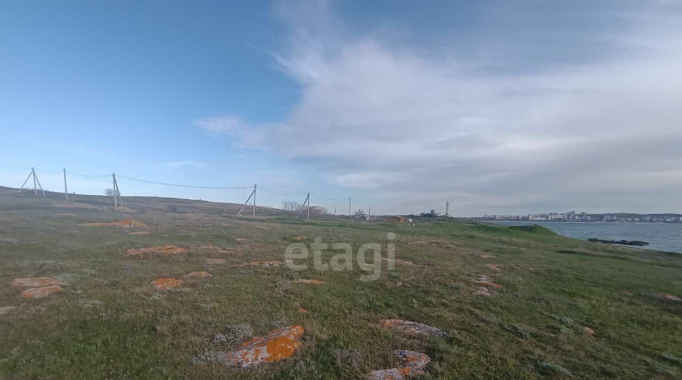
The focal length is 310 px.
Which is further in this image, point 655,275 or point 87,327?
point 655,275

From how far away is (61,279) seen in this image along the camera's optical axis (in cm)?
1077

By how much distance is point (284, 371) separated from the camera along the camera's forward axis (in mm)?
5680

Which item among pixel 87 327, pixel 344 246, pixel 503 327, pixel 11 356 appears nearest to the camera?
pixel 11 356

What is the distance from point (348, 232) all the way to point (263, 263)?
23.0 metres

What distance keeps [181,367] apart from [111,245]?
16643 millimetres

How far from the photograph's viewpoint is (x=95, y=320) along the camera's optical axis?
25.1ft

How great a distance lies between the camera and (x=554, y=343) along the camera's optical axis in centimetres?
788

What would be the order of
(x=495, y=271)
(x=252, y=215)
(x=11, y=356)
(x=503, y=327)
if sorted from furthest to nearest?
1. (x=252, y=215)
2. (x=495, y=271)
3. (x=503, y=327)
4. (x=11, y=356)

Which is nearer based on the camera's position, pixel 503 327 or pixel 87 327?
pixel 87 327

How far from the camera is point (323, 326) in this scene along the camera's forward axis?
8.12m

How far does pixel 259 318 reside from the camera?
8281mm

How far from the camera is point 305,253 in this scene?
68.4 feet

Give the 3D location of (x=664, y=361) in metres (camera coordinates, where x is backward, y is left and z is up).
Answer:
(-7.31, -7.59, -4.01)

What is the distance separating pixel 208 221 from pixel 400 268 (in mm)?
28614

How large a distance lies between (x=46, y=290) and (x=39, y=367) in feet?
18.1

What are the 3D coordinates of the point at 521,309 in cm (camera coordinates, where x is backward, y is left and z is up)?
(-1087, -629, -415)

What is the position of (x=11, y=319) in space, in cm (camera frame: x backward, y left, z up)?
(-729, 769, -303)

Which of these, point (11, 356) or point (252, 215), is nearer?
point (11, 356)

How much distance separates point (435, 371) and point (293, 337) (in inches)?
120

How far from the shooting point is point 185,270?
13516 millimetres

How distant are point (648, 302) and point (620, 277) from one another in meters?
7.10

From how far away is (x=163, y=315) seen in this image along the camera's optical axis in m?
8.28
